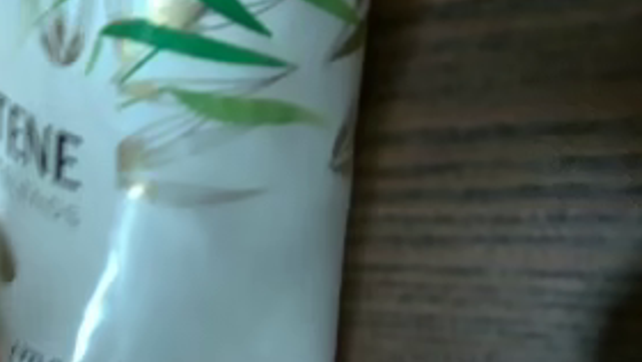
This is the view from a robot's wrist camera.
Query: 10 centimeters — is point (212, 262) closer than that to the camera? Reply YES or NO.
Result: YES
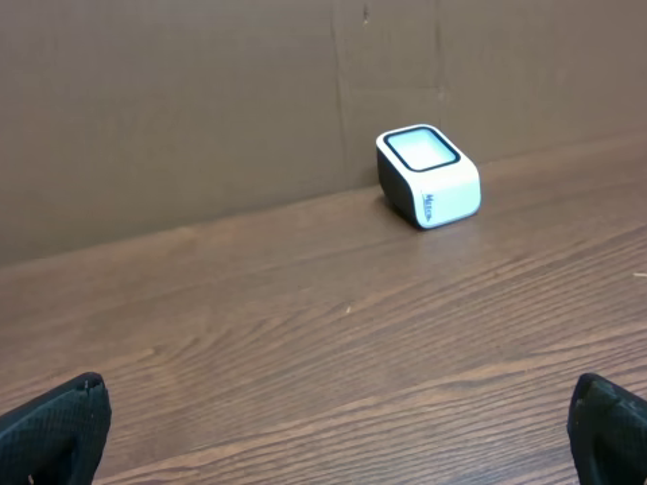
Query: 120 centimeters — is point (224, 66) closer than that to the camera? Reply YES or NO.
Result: YES
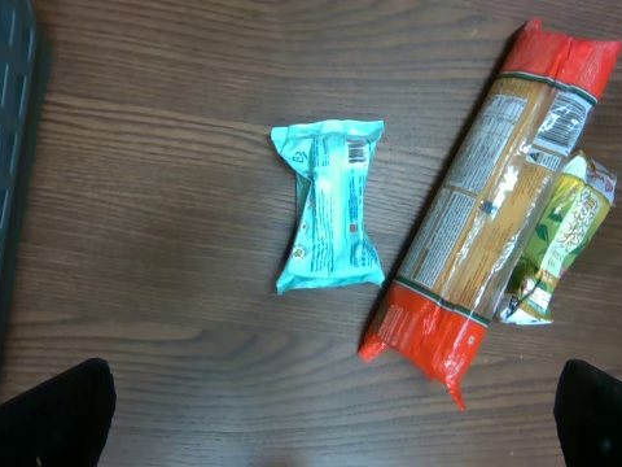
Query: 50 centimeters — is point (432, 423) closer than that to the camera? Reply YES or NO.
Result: YES
